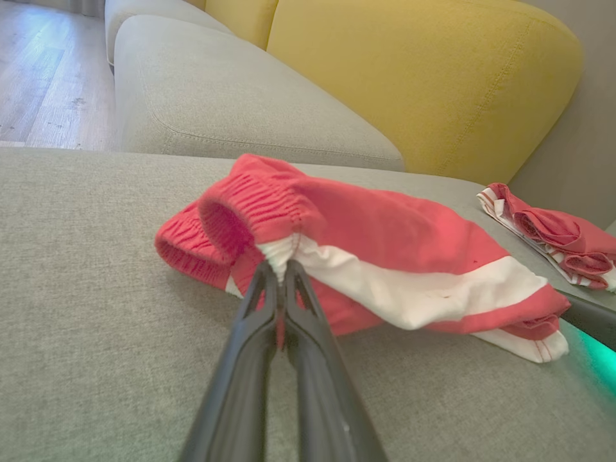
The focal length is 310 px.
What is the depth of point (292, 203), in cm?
10.6
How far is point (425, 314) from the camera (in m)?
0.148
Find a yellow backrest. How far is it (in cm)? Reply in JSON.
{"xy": [453, 71], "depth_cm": 64.5}
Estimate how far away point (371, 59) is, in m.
0.846
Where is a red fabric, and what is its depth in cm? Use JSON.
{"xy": [453, 248], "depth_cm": 20.3}
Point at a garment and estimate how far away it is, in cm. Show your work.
Location: (588, 254)
Opposite edges: (545, 257), (571, 215)
Span in pixels = √((571 - 545)² + (257 - 215)²) = 49 px
Real span ≈ 5.3 cm
Depth = focal length × real span / span in pixels = 310 × 5.3 / 49 = 33.5 cm
